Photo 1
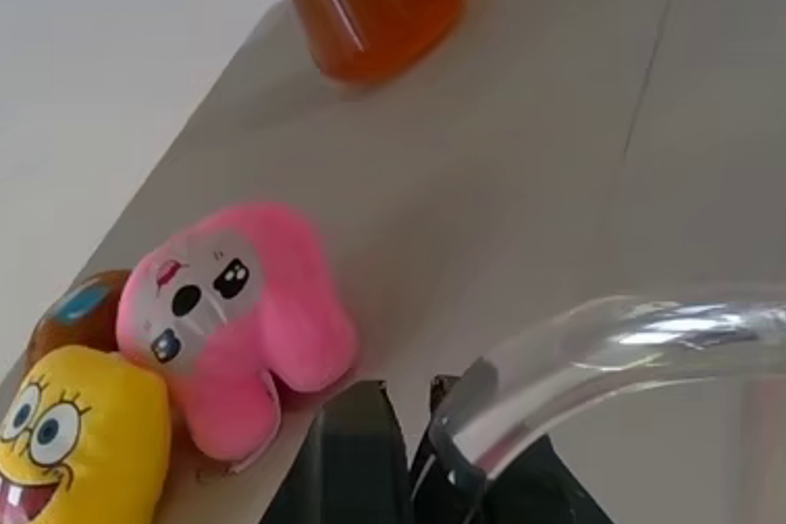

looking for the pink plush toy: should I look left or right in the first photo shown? Left.
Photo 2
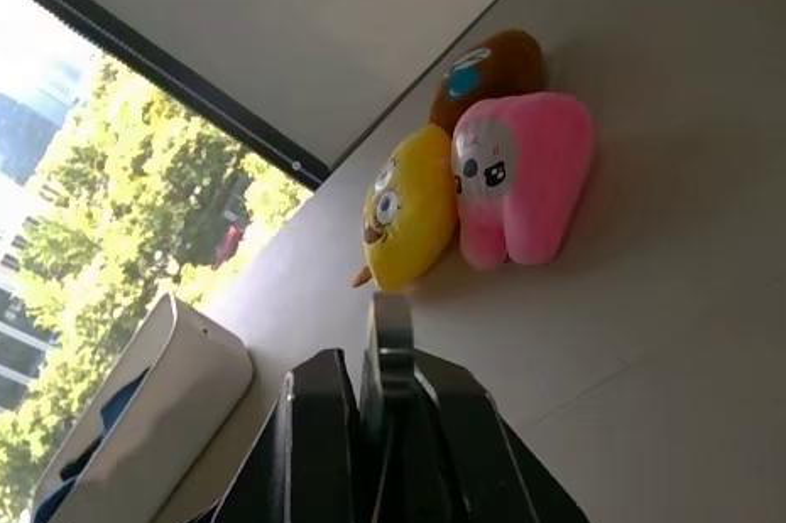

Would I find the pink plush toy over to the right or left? Right.
